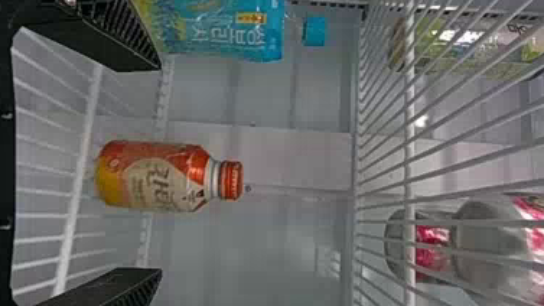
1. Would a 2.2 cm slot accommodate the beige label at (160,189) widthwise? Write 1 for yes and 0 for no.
0
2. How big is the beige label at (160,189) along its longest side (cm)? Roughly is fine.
7 cm
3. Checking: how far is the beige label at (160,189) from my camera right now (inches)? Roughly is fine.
11 in
